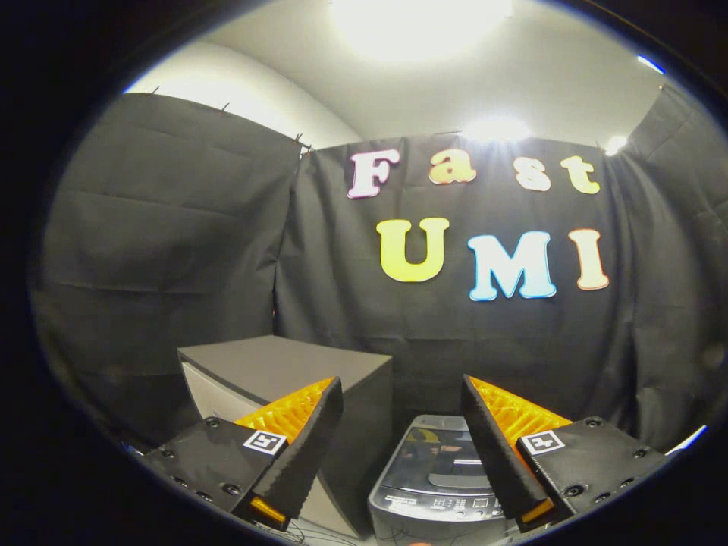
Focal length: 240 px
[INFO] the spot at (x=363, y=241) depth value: 0.95 meters.
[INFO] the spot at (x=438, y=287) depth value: 0.84 meters.
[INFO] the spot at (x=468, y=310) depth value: 0.78 meters.
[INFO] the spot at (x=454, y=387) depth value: 0.74 meters.
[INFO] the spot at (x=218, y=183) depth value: 0.86 meters.
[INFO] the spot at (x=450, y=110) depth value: 1.72 meters.
